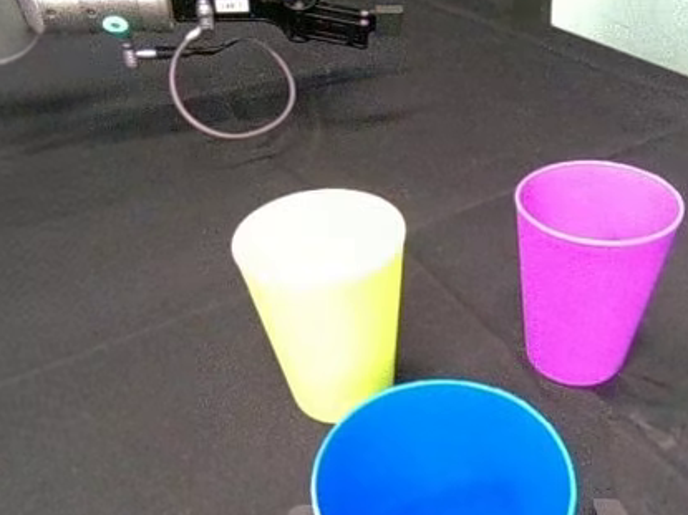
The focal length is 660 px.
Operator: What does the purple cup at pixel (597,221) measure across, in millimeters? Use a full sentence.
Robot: To fit around the purple cup at pixel (597,221), the fingers should spread 52 mm.
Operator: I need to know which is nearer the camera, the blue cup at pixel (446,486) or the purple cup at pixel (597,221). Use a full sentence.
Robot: Looking at the blue cup at pixel (446,486) and the purple cup at pixel (597,221), what sits nearer the lens is the blue cup.
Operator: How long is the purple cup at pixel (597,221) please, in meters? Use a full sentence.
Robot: At full length, the purple cup at pixel (597,221) measures close to 0.095 m.
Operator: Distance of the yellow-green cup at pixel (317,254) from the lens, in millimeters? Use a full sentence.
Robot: The yellow-green cup at pixel (317,254) is at a depth of 265 mm.
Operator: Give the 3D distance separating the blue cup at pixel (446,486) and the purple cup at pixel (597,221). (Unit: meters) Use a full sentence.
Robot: The estimated distance from the purple cup at pixel (597,221) to the blue cup at pixel (446,486) is 0.148 m.
